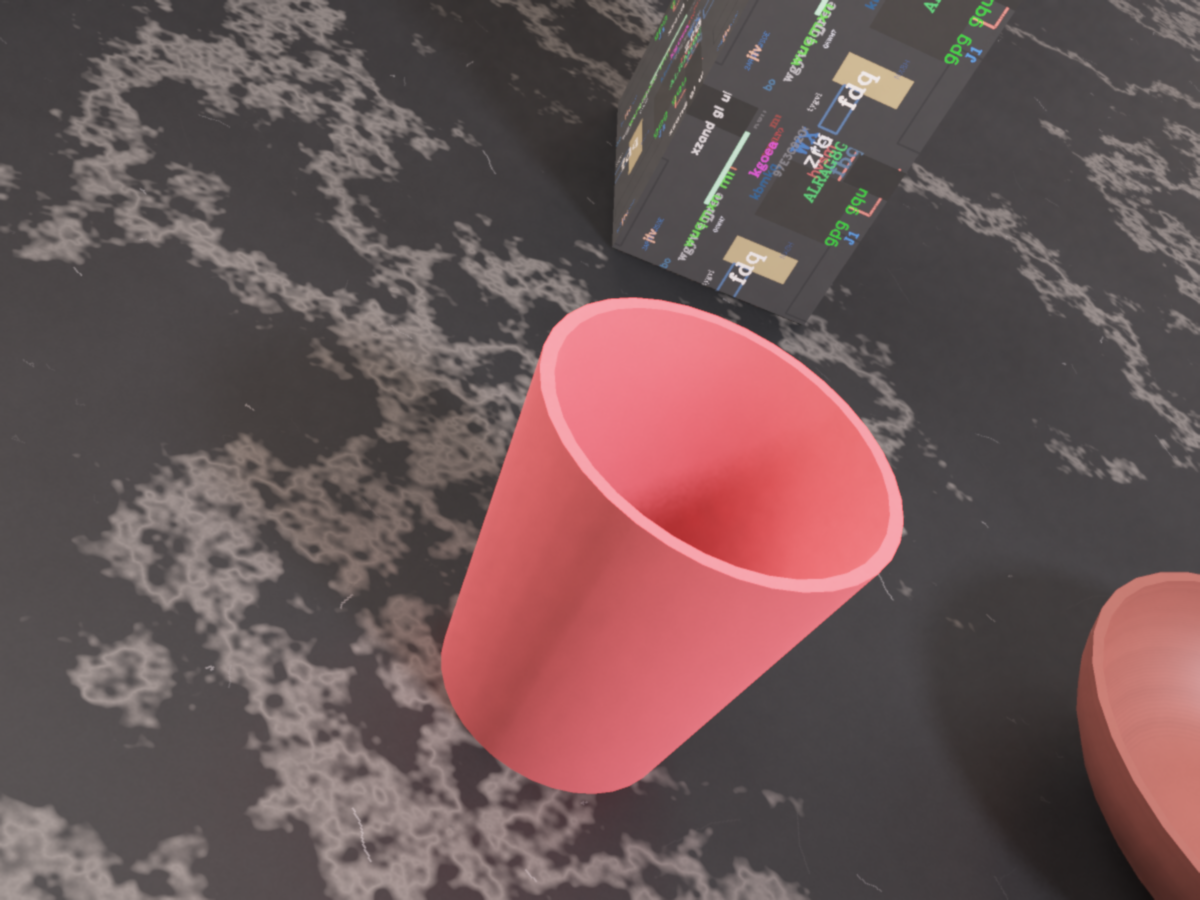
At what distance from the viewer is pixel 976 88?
751mm

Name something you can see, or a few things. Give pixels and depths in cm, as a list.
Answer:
- cup (622, 601): 29.3 cm

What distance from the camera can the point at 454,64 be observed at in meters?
0.547

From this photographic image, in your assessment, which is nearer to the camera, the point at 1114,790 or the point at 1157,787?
the point at 1114,790

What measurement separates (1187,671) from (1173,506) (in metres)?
0.109

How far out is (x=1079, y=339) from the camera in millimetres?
606

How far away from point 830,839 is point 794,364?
0.109 m

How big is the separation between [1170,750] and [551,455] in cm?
23.3

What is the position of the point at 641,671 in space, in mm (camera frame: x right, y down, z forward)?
(8, 42, 305)

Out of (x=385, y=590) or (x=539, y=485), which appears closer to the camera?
(x=539, y=485)

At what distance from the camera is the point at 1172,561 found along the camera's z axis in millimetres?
518

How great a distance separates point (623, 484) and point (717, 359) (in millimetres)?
37

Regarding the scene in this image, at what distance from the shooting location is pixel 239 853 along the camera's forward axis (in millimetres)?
295

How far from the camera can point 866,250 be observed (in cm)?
58.2

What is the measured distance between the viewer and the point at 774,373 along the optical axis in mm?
342

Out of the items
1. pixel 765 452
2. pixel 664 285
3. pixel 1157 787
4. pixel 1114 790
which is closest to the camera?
pixel 765 452

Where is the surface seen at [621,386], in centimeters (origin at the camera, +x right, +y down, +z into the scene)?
(0.5, -1.4, 34.3)

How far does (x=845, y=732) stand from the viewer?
1.283ft
